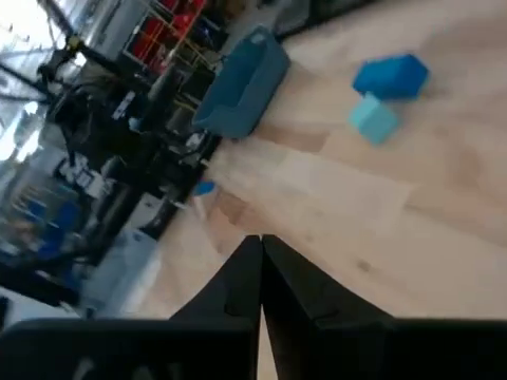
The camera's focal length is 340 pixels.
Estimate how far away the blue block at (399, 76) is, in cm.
31.6
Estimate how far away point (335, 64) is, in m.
0.476
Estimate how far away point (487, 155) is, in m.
0.218
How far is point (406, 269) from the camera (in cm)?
22.4
